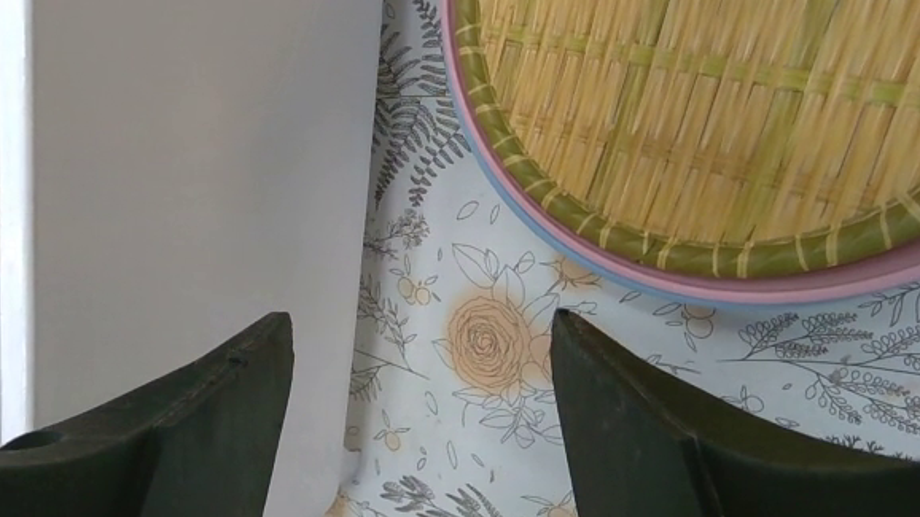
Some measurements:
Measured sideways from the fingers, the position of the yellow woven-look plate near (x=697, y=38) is 0.08 metres right.
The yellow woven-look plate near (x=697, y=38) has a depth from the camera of 0.19 metres.
